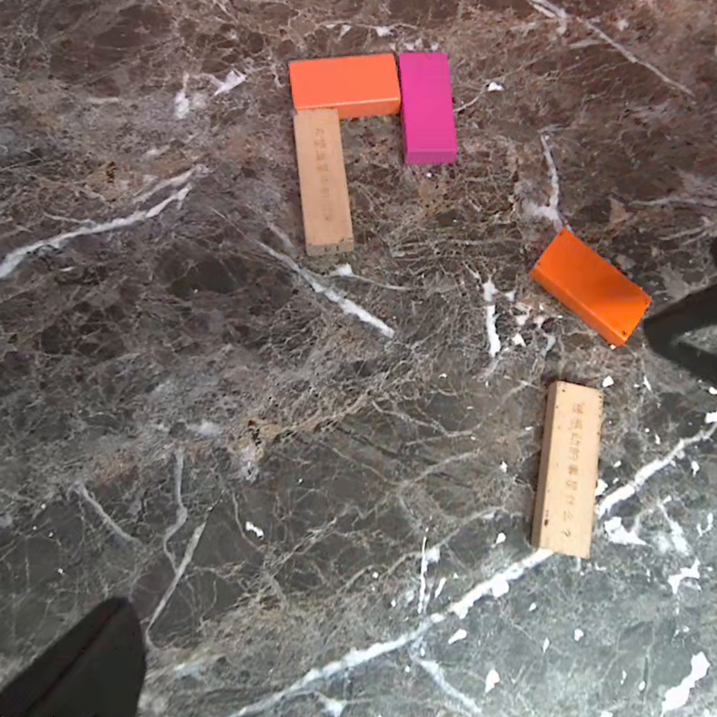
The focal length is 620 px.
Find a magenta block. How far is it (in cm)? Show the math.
Pixel: (425, 109)
Edges: (423, 53), (433, 164)
Size in pixels = sqrt((433 - 423)^2 + (164 - 53)^2) = 111 px
Real size: about 6.3 cm
Distance from the camera = focal length * real size / size in pixels = 620 * 6.3 / 111 = 35.2 cm
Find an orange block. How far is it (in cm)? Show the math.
Pixel: (343, 84)
Edges: (292, 92), (399, 83)
Size in pixels = sqrt((399 - 292)^2 + (92 - 83)^2) = 107 px
Real size: about 5.9 cm
Distance from the camera = focal length * real size / size in pixels = 620 * 5.9 / 107 = 34.2 cm
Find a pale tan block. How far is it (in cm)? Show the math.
Pixel: (324, 177)
Edges: (315, 109), (330, 248)
Size in pixels = sqrt((330 - 315)^2 + (248 - 109)^2) = 140 px
Real size: about 7.5 cm
Distance from the camera = focal length * real size / size in pixels = 620 * 7.5 / 140 = 33.2 cm
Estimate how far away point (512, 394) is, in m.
0.321
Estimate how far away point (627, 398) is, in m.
0.329
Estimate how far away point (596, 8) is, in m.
0.402
